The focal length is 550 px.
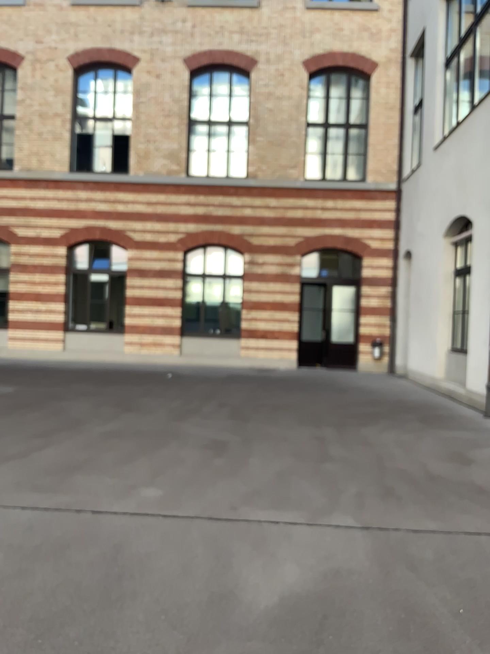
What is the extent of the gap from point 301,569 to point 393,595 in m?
0.49

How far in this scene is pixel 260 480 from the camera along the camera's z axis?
4473 millimetres

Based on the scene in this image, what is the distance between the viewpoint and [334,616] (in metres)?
2.54

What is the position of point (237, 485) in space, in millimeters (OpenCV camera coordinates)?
(-68, 1253, 4328)

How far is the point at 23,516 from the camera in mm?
3498

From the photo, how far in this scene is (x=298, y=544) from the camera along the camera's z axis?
3285mm

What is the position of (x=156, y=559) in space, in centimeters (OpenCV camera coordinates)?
(-49, 127, 299)

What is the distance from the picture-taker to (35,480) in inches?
162

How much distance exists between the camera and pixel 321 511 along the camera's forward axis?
12.6ft

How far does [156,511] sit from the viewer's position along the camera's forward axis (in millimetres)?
3693

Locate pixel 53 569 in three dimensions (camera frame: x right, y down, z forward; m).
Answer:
(-0.99, 1.25, 2.84)

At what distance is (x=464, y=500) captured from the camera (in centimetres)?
419

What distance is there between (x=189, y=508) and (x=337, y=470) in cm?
157

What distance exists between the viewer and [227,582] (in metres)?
2.79
